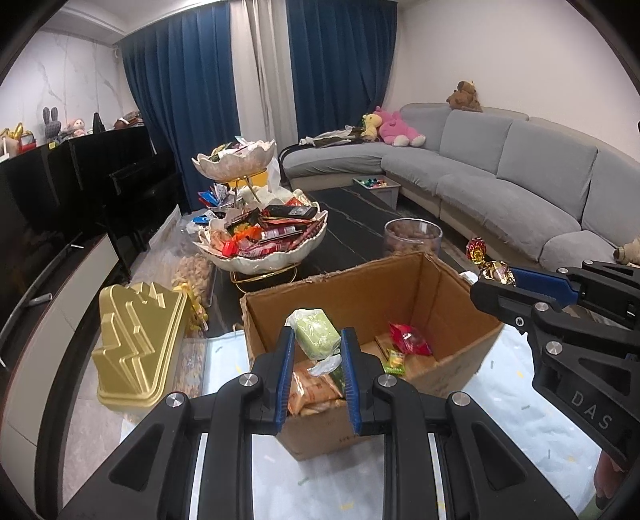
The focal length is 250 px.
Prompt: Answer this for the image: the surface at (462, 204) closer to the camera than the surface at (514, 283)?
Response: Nope.

Prompt: Answer this for the image: the surface at (403, 98) closer to the camera than the surface at (274, 444)?
Response: Nope.

Prompt: Answer this for the image: the surface at (352, 174) closer to the camera than the surface at (425, 167)?
Response: Nope.

Prompt: Give me the range from the camera to the surface at (230, 93).
Response: Around 1.79m.

Prompt: Measure the straight-line distance from the surface at (462, 204) to the surface at (403, 98).
Response: Around 2.13m.

